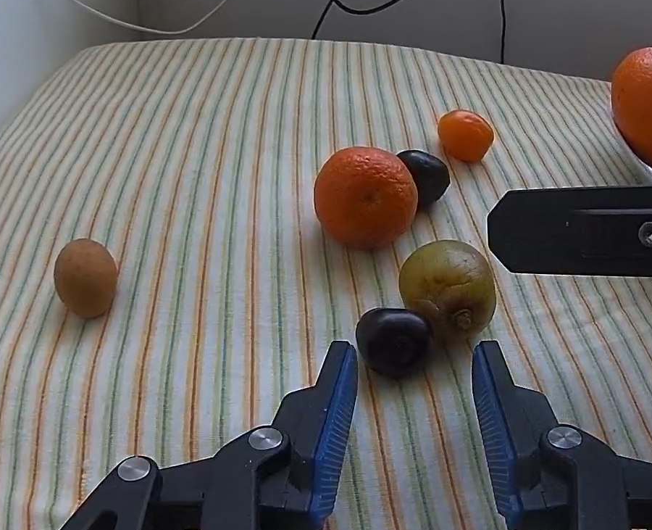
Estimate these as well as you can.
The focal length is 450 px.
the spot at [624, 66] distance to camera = 174 mm.
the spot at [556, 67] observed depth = 439 mm.
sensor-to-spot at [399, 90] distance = 252 mm.
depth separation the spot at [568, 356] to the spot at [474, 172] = 68 mm.
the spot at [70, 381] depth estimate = 130 mm.
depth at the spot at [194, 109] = 230 mm.
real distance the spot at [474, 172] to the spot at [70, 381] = 199 mm.
